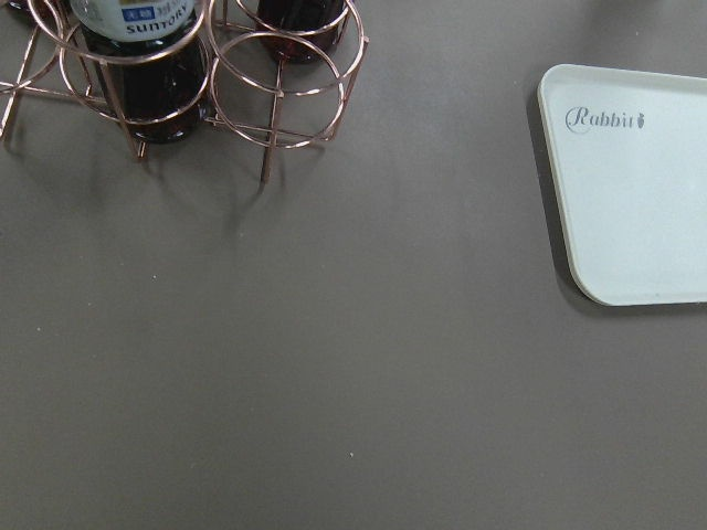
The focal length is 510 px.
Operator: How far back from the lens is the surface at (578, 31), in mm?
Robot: About 493 millimetres.
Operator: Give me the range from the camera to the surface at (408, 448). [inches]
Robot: About 13.9 inches.
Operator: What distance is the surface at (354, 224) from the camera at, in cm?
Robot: About 38.7 centimetres.
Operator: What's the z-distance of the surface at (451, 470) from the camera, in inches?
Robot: About 14.0 inches.
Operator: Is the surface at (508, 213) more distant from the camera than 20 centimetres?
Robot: Yes.
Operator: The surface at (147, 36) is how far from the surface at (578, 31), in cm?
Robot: About 41.0 centimetres.
